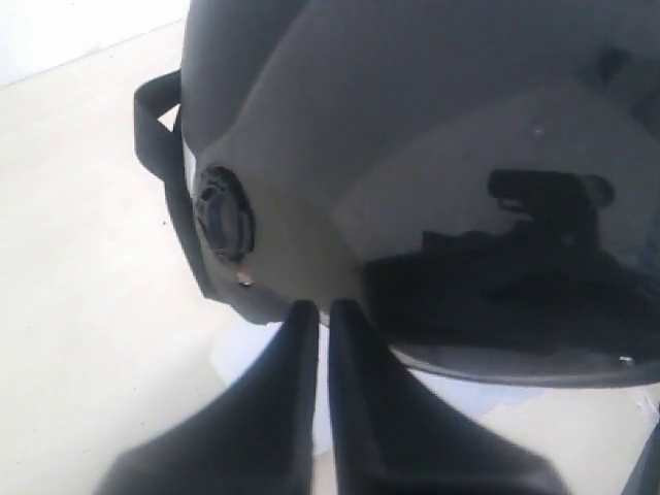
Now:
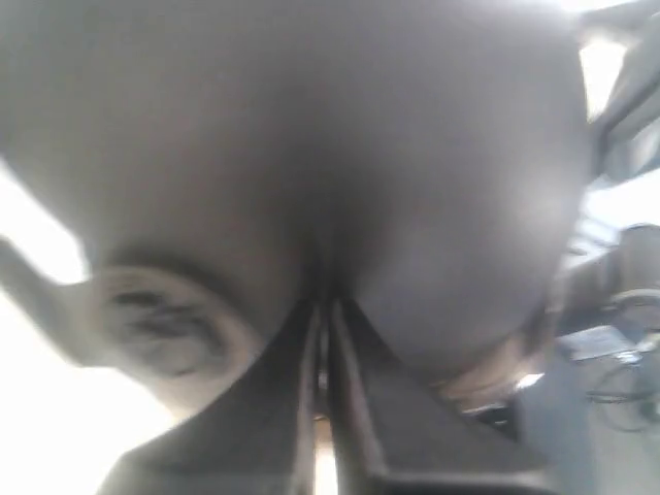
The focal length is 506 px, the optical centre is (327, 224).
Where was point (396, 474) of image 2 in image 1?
on the gripper
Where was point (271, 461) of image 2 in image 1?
on the gripper
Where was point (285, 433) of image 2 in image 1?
on the gripper
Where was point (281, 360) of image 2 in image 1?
on the gripper
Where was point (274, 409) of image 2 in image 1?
on the gripper
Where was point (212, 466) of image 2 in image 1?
on the gripper
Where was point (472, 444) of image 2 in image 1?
on the gripper
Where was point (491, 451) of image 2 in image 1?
on the gripper
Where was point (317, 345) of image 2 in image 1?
on the gripper
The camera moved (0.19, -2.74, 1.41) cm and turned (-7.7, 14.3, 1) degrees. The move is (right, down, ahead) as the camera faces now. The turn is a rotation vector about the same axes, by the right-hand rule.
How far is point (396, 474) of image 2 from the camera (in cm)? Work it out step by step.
Match in image 1: it moves with the camera, so can't triangulate
Estimated depth ≈ 5.1 cm
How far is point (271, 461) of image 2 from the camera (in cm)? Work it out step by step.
Match in image 1: it moves with the camera, so can't triangulate
Estimated depth ≈ 5.4 cm
